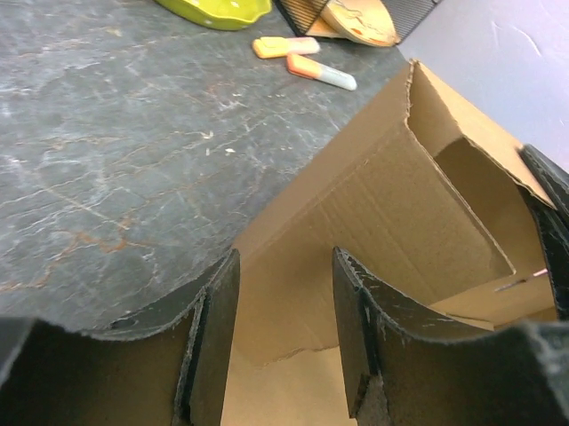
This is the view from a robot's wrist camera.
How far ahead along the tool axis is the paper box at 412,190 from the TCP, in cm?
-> 0.8 cm
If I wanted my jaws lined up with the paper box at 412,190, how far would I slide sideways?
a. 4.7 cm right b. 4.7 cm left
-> a
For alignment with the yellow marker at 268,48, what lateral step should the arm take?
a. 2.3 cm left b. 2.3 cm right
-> a
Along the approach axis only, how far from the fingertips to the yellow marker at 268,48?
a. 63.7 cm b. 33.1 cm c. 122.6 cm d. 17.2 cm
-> b
